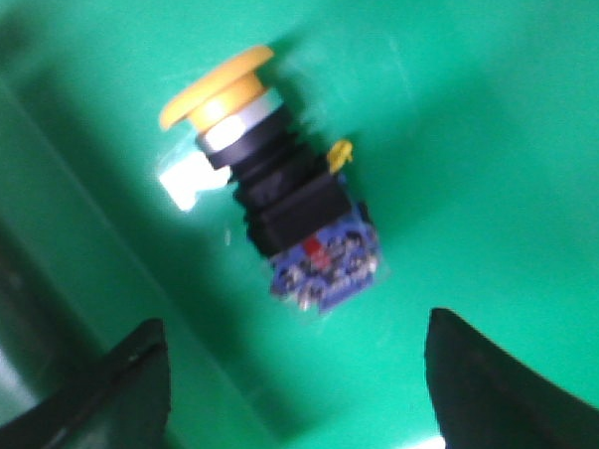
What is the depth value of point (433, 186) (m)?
approximately 0.170 m

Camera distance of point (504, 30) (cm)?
approximately 15.7 cm

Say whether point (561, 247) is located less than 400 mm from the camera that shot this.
yes

